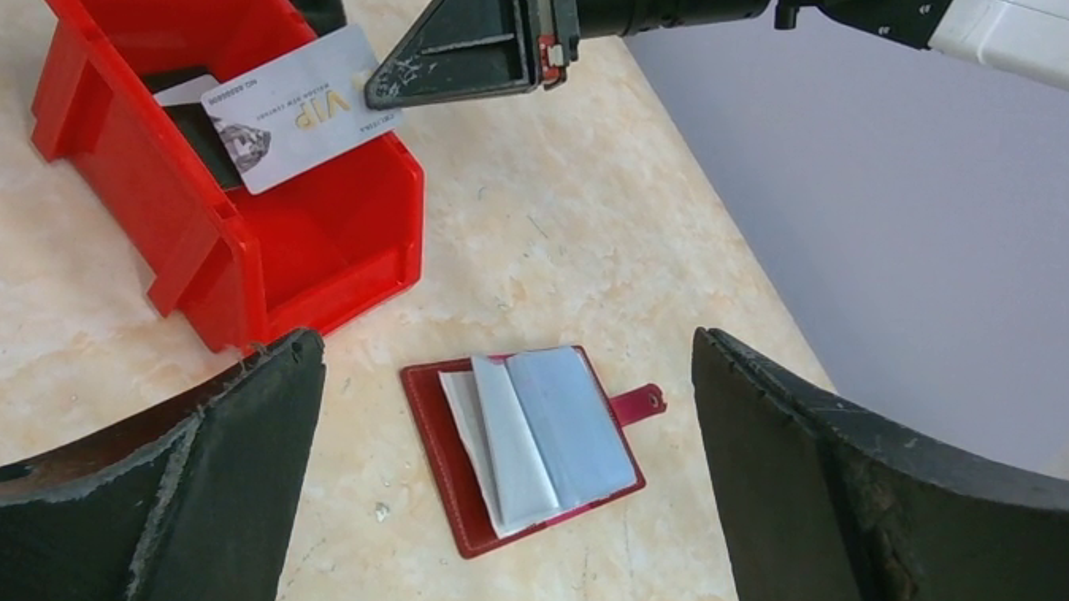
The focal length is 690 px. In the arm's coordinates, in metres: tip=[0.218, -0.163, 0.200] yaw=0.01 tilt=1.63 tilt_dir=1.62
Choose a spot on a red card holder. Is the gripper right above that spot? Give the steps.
Red card holder: pixel (632, 406)
Spot straight below the gripper: (208, 587)
Error right in the image: about 0.238 m
Error up in the image: about 0.163 m
Image right, in the arm's axes = (cos(yaw), sin(yaw)) = (cos(0.01), sin(0.01)) = (1.000, 0.010)
Image up, in the arm's axes = (-sin(yaw), cos(yaw)) = (-0.010, 1.000)
Move = error right * image right + error up * image up = 0.238 * (1.000, 0.010) + 0.163 * (-0.010, 1.000) = (0.236, 0.165) m
Goal = tip + move = (0.218, -0.163) + (0.236, 0.165) = (0.454, 0.002) m
Distance to move = sqrt(0.236^2 + 0.165^2) = 0.288 m
Lined up (within 0.02 m)? 0.288 >= 0.02, so no
